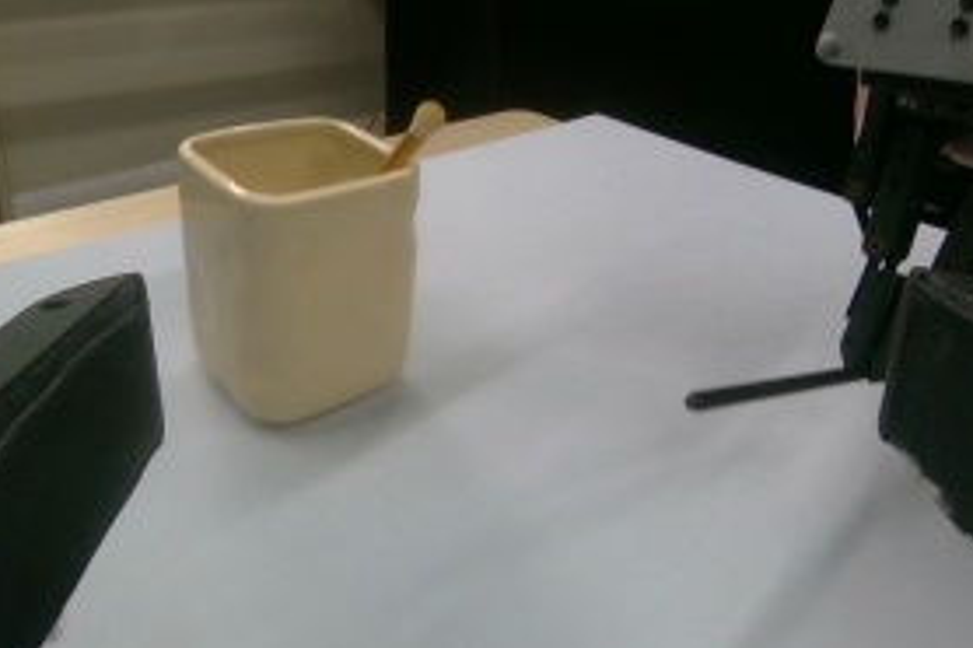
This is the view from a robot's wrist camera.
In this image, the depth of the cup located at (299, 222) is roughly 0.279 meters.
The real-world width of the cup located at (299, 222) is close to 0.097 meters.
